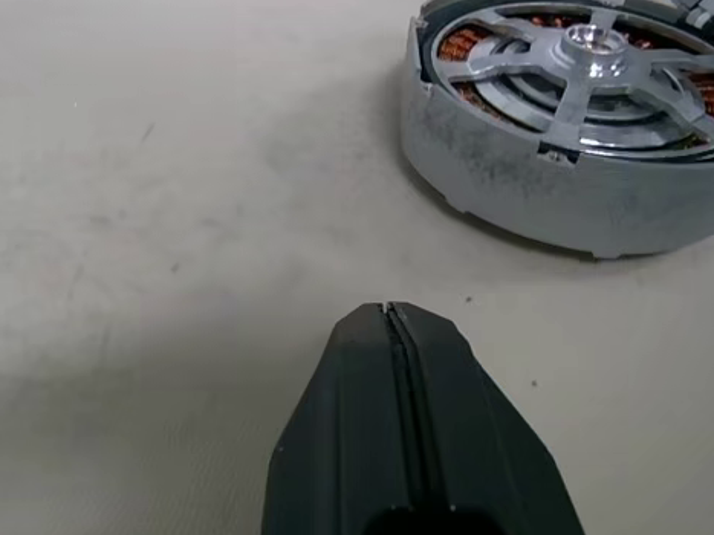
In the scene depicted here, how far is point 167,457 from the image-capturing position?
92 millimetres

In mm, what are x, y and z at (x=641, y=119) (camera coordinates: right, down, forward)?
(61, -32, 131)

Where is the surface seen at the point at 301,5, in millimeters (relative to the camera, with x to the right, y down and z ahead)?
(-19, -90, 203)

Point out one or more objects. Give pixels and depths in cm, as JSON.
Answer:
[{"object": "spoked rotor", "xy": [590, 57], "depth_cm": 14.3}, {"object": "motor housing", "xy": [566, 184], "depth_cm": 12.1}]

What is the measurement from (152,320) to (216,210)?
0.107 feet

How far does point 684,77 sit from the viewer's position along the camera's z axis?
146 millimetres

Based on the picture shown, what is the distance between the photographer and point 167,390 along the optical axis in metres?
0.100

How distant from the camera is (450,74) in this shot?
13.9 cm

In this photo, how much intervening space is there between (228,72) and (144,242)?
0.231 ft

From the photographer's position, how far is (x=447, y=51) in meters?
0.148

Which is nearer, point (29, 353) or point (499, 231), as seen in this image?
point (29, 353)

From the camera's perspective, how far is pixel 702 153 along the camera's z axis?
0.125 m

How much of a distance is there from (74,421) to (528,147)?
0.097 meters

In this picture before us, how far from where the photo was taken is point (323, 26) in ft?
0.636

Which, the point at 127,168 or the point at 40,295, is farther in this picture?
the point at 127,168

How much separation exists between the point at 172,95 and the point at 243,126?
0.025 meters

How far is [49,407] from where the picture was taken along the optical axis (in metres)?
0.097
